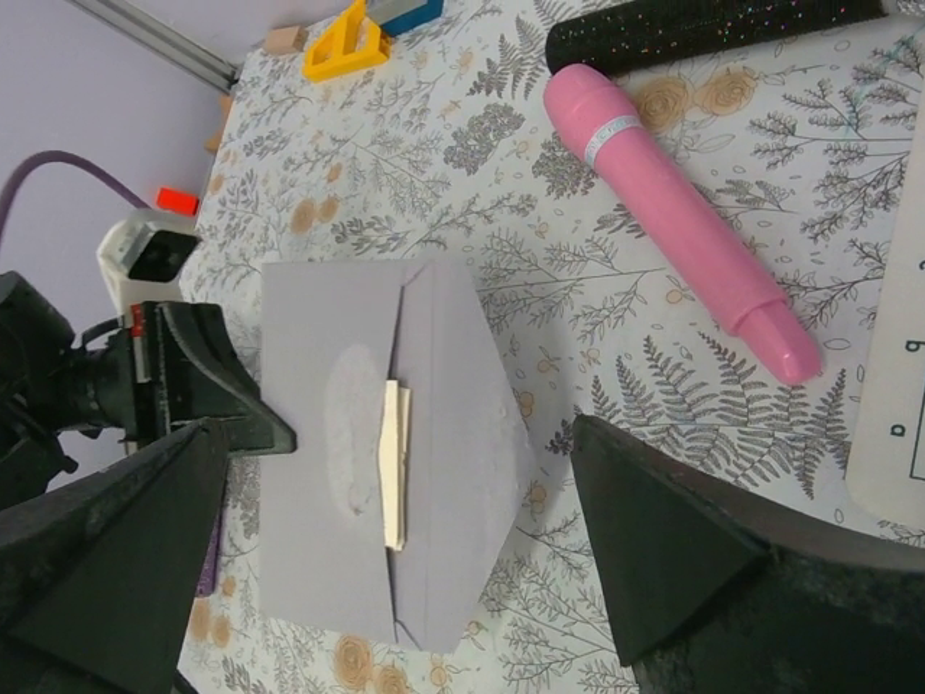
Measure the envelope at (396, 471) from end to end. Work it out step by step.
Real size: about 21.6 cm
Edge pixels: (395, 643), (398, 262)
Size in the image = sqrt((398 - 395)^2 + (643 - 262)^2) = 381 px
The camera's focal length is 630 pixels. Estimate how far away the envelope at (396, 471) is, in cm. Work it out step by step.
Distance = focal length * real size / size in the image = 630 * 21.6 / 381 = 35.7 cm
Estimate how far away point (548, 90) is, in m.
0.40
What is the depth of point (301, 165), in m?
0.66
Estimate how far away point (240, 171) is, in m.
0.76
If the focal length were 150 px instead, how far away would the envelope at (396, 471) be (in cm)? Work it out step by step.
Distance = focal length * real size / size in the image = 150 * 21.6 / 381 = 8.5 cm
